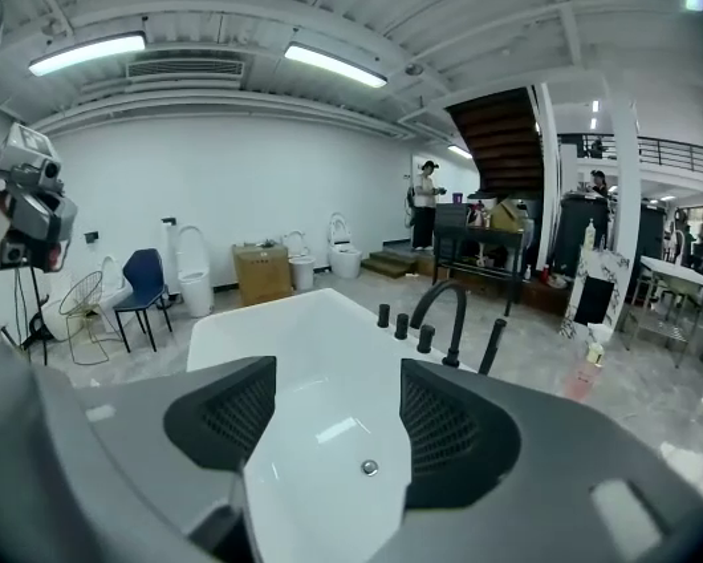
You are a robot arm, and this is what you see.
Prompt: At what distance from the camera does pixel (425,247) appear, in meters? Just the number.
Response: 3.818

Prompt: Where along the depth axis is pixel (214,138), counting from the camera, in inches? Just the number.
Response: 77.8

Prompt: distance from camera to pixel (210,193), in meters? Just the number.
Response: 2.189

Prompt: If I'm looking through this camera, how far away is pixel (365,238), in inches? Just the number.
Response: 151.6

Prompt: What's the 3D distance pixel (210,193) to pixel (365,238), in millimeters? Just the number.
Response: 2773

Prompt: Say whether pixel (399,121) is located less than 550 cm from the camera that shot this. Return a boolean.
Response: True

